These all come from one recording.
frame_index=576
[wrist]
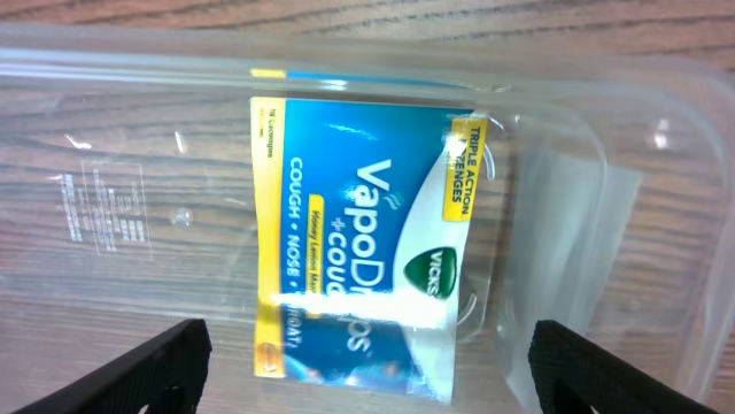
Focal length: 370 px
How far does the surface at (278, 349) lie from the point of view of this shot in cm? Approximately 14.7 centimetres.
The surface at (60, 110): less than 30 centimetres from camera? Yes.
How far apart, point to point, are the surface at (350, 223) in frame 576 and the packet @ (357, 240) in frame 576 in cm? Approximately 0.7 centimetres.
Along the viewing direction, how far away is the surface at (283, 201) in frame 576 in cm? Approximately 12.9 centimetres.
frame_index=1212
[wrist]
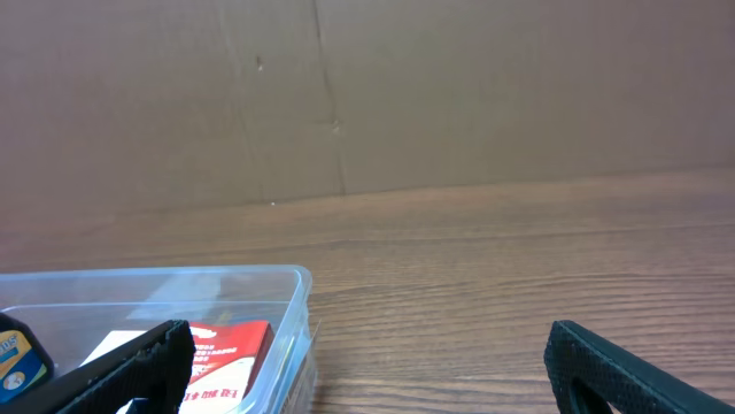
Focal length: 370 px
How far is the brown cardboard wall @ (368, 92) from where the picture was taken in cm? Approximately 56.9 centimetres.
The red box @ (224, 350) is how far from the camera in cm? Approximately 26.0 centimetres.
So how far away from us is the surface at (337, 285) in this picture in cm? Approximately 41.7 centimetres.
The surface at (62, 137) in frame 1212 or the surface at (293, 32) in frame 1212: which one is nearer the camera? The surface at (293, 32) in frame 1212.
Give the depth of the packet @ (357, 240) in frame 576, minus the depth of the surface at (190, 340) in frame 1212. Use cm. 3.4 centimetres.
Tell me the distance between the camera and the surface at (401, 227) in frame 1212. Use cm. Approximately 51.8 centimetres.
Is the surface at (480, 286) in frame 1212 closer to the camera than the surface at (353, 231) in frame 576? No.
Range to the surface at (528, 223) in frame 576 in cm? Approximately 16.3 centimetres.
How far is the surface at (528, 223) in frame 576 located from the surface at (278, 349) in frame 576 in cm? Approximately 11.8 centimetres.
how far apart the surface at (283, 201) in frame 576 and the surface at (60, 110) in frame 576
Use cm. Approximately 12.9 centimetres.
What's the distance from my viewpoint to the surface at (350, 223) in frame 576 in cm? Approximately 12.9 centimetres.
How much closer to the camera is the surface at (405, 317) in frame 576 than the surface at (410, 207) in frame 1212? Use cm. 43.1 centimetres.
